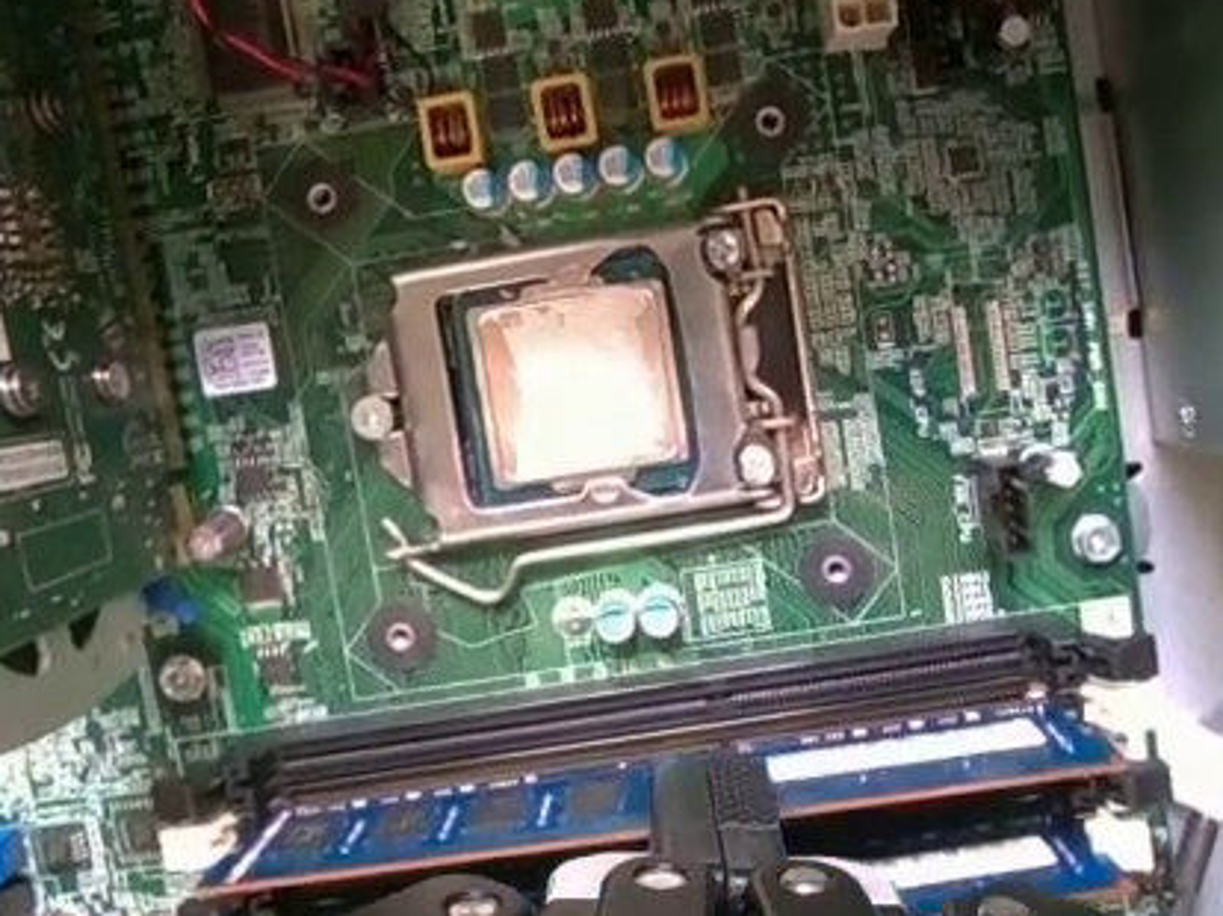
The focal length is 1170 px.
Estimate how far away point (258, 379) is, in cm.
19.8
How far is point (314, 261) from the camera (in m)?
0.196
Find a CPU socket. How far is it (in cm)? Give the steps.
Pixel: (607, 394)
Edge pixels: (379, 451), (807, 363)
Span in the image = √((807 − 379)² + (451 − 363)²) = 437 px
True span ≈ 7.3 cm
Distance = focal length × true span / span in the image = 1170 × 7.3 / 437 = 19.5 cm
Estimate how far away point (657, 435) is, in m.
0.192
